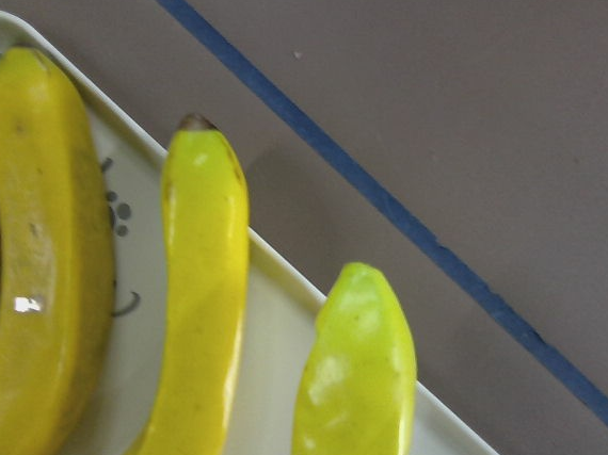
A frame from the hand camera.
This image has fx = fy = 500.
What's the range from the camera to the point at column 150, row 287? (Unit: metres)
0.220 m
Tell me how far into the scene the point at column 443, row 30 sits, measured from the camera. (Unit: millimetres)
243 mm
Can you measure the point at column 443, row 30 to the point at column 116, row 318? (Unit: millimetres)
205 mm
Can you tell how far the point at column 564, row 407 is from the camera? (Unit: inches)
9.0 in
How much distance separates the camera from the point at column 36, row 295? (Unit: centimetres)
18.2 cm
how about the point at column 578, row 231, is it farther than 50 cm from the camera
nope
